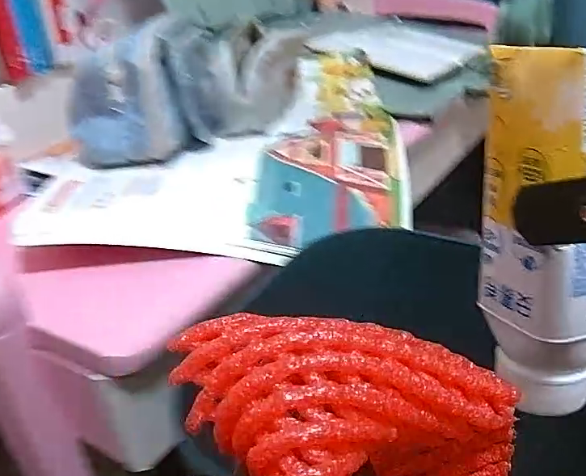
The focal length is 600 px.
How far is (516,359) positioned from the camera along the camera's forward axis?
201mm

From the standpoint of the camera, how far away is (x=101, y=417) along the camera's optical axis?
12.52 inches

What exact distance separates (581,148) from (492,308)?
67 mm

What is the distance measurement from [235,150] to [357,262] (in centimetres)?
13.9

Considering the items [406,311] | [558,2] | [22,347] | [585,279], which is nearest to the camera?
[585,279]

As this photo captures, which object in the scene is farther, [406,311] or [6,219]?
[6,219]

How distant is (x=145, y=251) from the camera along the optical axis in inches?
14.77

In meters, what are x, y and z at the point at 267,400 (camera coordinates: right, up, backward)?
(-0.005, -0.031, -0.111)

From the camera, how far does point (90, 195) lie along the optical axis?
403 millimetres

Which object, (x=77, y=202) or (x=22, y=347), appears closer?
(x=22, y=347)

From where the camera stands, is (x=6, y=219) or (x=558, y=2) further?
(x=558, y=2)

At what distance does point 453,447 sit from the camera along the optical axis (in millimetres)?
112

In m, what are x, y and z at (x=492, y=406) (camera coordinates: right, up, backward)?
(0.041, -0.034, -0.116)

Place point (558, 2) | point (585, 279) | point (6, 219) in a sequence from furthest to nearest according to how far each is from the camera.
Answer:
point (558, 2)
point (6, 219)
point (585, 279)

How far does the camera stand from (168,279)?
13.65 inches

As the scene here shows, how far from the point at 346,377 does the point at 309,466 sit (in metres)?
0.020

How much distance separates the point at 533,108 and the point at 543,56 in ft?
0.056

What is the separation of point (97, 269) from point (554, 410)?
277 millimetres

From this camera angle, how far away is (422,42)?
2.539 ft

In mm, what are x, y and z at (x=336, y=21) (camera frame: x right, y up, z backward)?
(70, 358, -952)

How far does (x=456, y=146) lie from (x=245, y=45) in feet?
1.084

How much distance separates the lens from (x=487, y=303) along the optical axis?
0.685ft

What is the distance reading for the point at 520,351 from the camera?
0.199 metres
